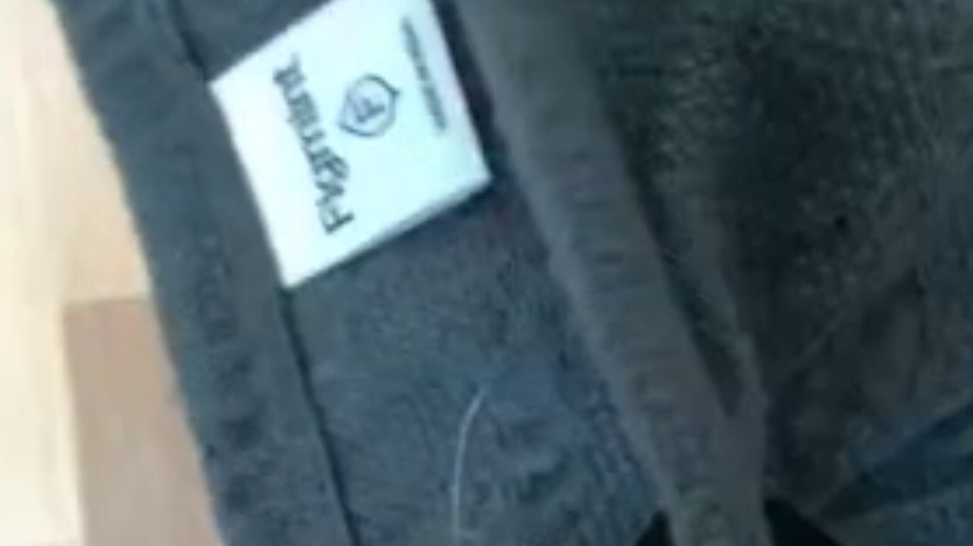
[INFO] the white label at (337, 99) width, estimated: 0.028 metres
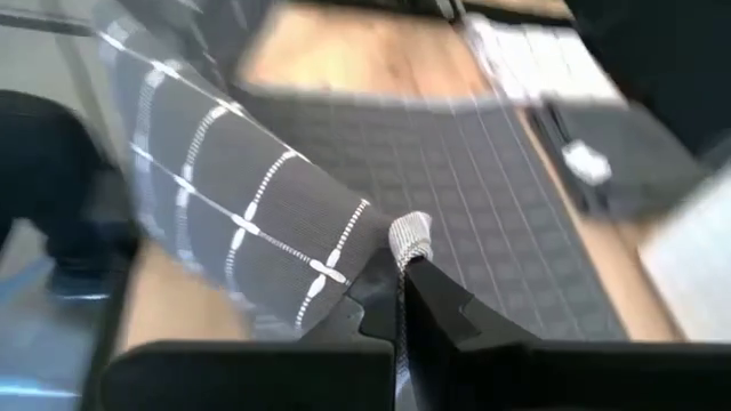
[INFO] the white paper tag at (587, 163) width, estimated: 0.068 metres
